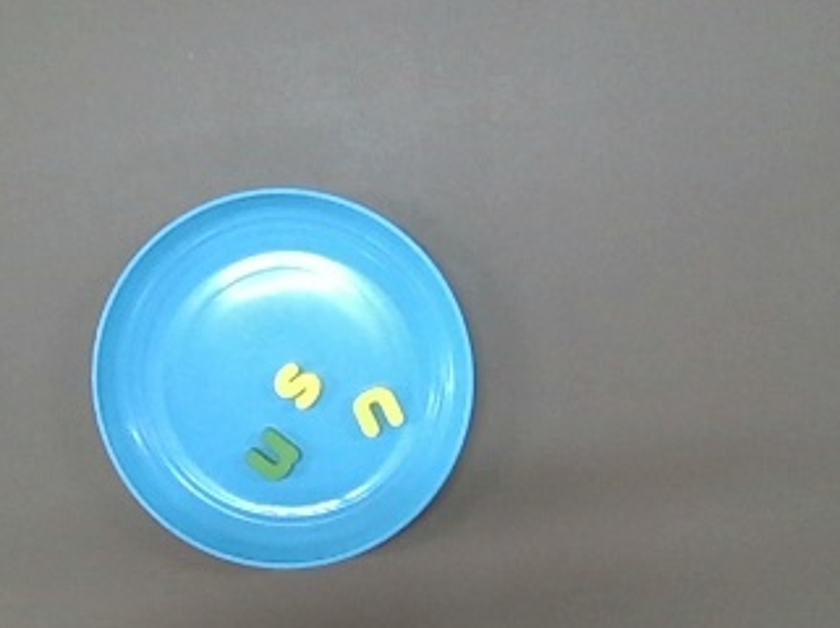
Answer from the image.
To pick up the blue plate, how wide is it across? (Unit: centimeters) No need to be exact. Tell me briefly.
20 centimetres
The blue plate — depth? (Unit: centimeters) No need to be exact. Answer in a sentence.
The blue plate sits about 54 centimetres away.
